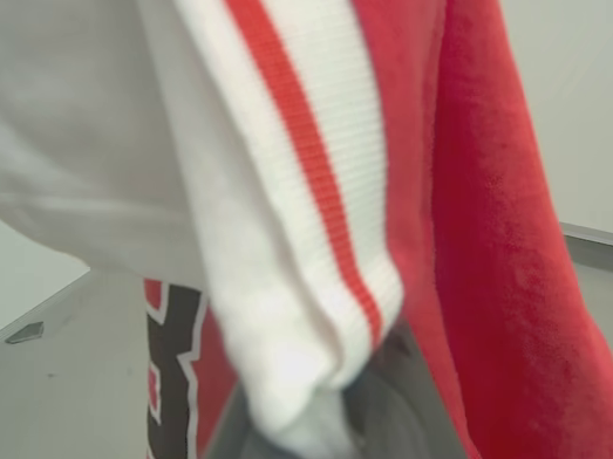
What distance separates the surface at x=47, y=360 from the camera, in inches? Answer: about 32.9 in
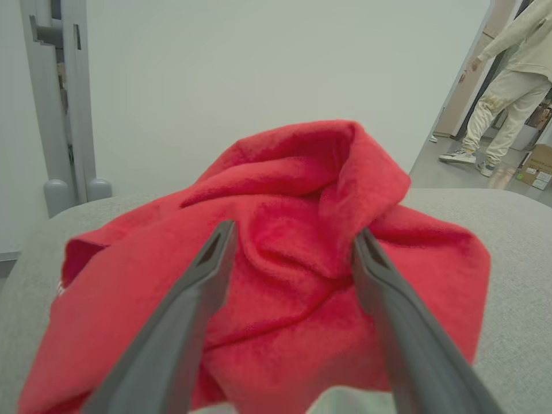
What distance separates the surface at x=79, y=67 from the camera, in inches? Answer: about 18.0 in
